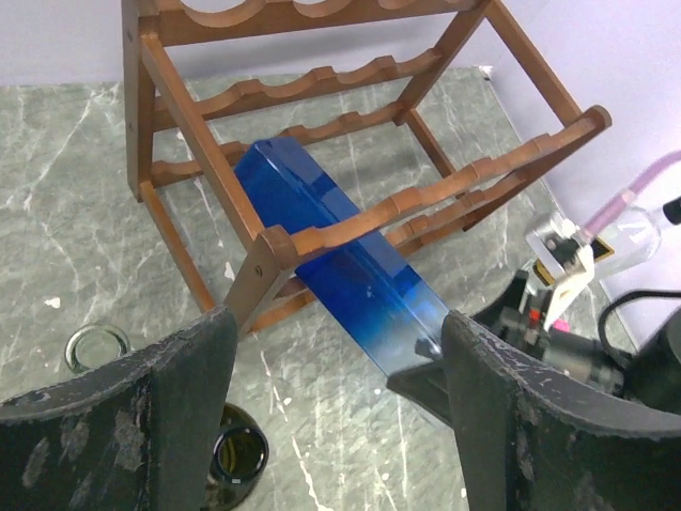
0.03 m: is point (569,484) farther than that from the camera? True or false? true
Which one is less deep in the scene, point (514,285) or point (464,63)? point (514,285)
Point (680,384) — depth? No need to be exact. ~0.25 m
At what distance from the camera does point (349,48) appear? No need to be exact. ~0.72 m
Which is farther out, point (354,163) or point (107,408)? point (354,163)
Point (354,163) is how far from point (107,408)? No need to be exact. ~0.64 m
